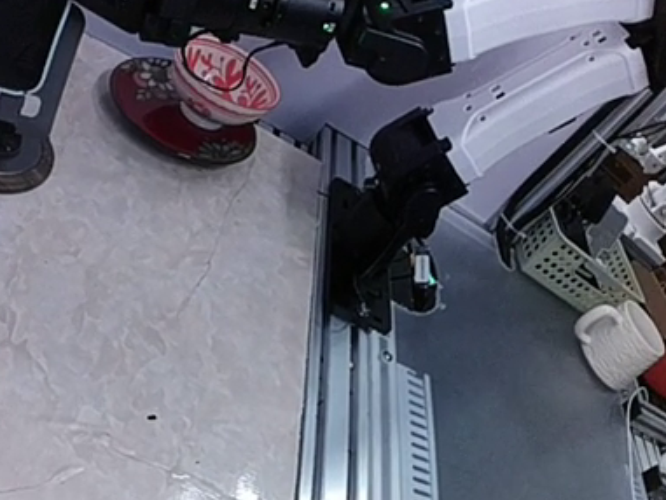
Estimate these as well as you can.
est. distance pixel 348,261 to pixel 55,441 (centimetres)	32.9
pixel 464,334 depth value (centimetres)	64.3
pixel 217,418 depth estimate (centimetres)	39.6
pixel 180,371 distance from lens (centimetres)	40.4
